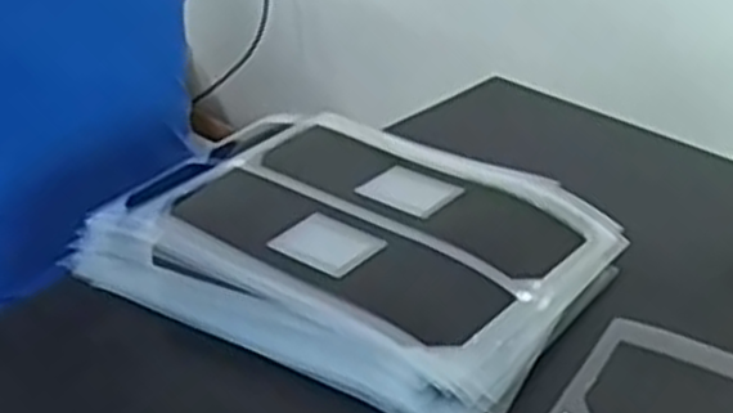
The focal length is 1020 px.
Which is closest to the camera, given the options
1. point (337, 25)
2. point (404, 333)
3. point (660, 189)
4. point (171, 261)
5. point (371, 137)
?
point (404, 333)

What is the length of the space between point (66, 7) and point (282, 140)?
0.274 metres

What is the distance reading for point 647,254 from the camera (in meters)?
1.140

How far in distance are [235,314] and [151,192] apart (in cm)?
14.9

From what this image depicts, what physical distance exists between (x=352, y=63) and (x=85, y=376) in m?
1.153

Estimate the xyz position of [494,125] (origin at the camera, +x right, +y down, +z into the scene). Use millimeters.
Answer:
(130, -82, 1022)

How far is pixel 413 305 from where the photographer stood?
2.129 feet

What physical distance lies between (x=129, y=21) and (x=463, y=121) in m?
0.334

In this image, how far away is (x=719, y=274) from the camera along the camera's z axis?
1.149m

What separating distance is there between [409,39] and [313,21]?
16.8cm

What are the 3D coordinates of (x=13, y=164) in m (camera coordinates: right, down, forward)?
(-0.322, -0.039, 0.949)

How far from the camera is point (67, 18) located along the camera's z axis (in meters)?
0.937

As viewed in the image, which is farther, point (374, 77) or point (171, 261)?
point (374, 77)

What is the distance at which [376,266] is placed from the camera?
2.203 ft

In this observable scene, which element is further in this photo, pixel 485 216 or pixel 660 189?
pixel 660 189

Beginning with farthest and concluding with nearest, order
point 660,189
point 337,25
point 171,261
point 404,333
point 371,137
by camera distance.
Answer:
point 337,25
point 660,189
point 371,137
point 171,261
point 404,333

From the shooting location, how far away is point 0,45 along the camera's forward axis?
0.911 meters

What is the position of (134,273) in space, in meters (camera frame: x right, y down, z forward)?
(-0.156, 0.045, 0.697)

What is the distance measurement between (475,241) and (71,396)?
274 millimetres

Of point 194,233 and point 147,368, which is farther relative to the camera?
point 194,233

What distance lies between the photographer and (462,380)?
595 millimetres

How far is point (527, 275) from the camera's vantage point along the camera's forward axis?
664 millimetres

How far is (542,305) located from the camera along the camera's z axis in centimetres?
65.1
